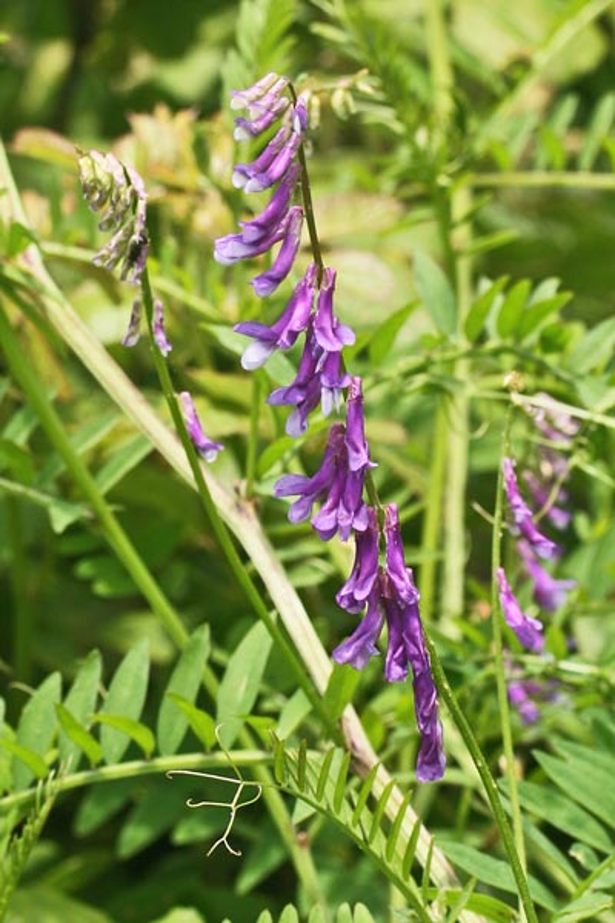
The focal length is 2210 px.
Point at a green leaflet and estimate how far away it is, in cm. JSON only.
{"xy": [182, 688], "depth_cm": 39.7}
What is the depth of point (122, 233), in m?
0.326
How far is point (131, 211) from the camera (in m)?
0.329
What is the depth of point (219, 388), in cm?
50.3
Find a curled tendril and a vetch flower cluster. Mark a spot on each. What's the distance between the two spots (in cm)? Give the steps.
Curled tendril: at (228, 805), depth ≈ 33.2 cm
Vetch flower cluster: at (325, 388), depth ≈ 31.8 cm
Difference in the image plane ≈ 6.4 cm
Depth difference = 33.2 - 31.8 = 1.4 cm
Total distance = sqrt(difference in the image plane^2 + depth difference^2) = sqrt(6.4^2 + 1.4^2) = 6.6 cm
